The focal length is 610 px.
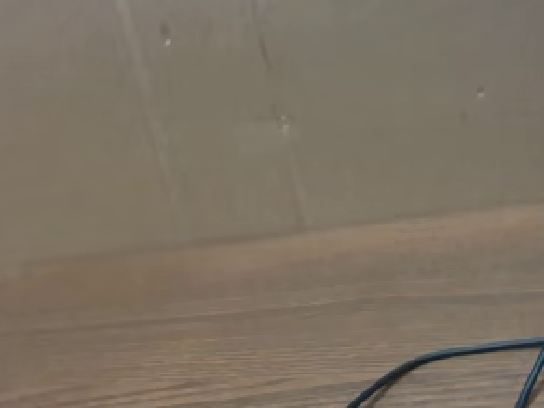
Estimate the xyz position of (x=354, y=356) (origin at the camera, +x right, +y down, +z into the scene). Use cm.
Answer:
(6.0, 11.1, 43.0)

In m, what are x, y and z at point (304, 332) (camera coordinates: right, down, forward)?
(0.026, 0.103, 0.478)

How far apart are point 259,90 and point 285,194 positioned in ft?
0.369

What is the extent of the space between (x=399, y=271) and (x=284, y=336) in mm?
127

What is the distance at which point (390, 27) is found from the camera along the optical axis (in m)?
0.564

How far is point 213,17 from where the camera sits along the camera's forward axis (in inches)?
23.49

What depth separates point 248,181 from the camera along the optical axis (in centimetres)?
65.3

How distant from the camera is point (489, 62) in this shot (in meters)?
0.556

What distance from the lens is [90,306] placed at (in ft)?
2.022

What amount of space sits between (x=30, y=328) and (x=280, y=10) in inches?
15.57

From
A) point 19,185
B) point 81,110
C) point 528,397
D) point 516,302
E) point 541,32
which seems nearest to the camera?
point 528,397

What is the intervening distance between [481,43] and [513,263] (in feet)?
0.655

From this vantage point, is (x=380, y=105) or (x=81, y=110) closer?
(x=380, y=105)

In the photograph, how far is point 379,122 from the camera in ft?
1.962

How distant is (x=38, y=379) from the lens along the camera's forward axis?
1.653 feet

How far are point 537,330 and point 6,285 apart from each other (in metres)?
0.592

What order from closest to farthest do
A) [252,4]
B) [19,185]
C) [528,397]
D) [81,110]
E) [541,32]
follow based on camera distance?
[528,397] → [541,32] → [252,4] → [81,110] → [19,185]

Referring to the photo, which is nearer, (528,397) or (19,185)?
(528,397)

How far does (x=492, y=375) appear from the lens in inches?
14.87

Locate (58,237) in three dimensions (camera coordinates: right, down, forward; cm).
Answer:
(-26.0, 4.2, 73.6)

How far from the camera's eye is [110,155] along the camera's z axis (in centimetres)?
67.7

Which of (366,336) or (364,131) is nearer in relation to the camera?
(366,336)

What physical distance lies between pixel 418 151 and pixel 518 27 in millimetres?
140
